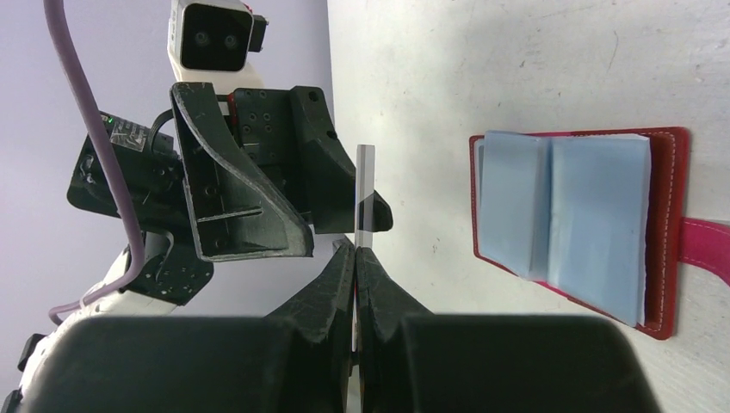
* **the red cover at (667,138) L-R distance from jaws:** Right 14.4 cm
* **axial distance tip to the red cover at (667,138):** 5.1 cm
